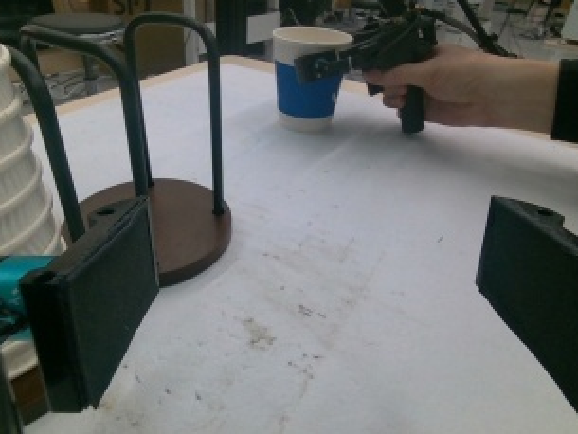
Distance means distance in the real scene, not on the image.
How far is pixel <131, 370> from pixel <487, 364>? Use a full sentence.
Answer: Measured point to point, pixel <131, 370> and pixel <487, 364> are 176 mm apart.
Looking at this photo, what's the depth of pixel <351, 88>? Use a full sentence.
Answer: Pixel <351, 88> sits 578 mm from the camera.
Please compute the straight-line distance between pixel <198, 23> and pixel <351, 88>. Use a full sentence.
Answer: In the real scene, pixel <198, 23> and pixel <351, 88> are separated by 385 mm, point to point.
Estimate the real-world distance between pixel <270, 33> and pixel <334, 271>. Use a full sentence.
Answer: The distance of pixel <270, 33> from pixel <334, 271> is about 2555 mm.
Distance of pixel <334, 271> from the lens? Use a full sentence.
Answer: The range from the camera to pixel <334, 271> is 259 mm.
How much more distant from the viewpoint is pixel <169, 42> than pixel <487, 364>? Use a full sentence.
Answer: From the camera, pixel <169, 42> is more distant than pixel <487, 364> by 2161 mm.
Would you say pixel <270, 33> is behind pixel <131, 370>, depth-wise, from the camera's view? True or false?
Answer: true
